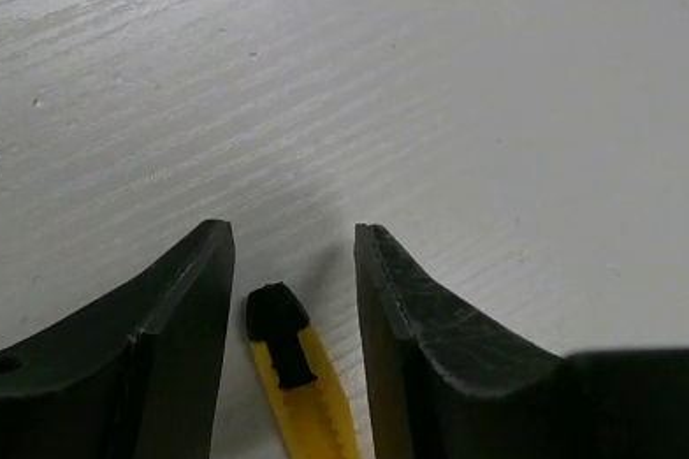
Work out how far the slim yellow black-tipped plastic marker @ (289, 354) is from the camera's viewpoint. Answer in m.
0.151 m
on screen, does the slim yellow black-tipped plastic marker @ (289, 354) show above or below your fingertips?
below
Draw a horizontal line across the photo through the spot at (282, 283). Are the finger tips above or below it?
above
